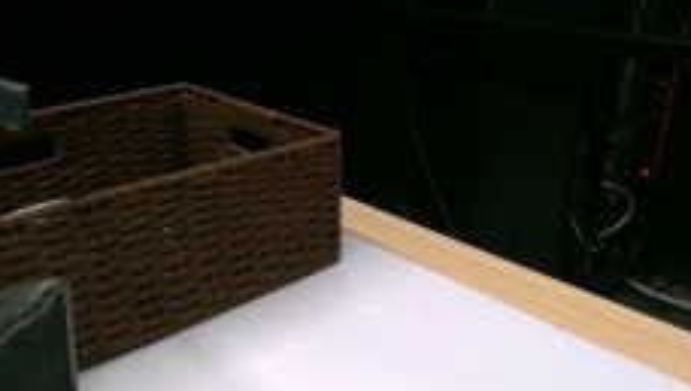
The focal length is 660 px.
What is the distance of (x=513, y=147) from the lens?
162.1 cm

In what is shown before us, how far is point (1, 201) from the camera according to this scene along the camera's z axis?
0.617 metres

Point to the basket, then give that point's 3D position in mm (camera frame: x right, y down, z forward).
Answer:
[137, 234], at (-142, 27, 445)

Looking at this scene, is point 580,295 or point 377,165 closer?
point 580,295

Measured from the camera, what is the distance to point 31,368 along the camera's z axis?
7.8cm

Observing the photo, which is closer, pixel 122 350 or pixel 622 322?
pixel 122 350

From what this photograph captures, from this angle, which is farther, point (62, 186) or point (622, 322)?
point (62, 186)

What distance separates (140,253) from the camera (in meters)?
0.449

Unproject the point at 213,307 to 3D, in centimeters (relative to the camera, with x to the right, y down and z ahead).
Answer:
(-10.2, 8.7, 50.1)

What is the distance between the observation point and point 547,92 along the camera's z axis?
1526 millimetres

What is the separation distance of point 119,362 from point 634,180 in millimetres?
1581

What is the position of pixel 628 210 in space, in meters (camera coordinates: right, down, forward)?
(0.713, 0.041, 1.689)

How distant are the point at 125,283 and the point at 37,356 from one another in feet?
1.260

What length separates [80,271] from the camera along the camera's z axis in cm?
41.9

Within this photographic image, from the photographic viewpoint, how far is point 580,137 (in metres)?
1.536

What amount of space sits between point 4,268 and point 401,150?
1.281 metres

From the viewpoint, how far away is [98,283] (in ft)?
1.411

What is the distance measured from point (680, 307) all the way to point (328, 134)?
4.981 ft
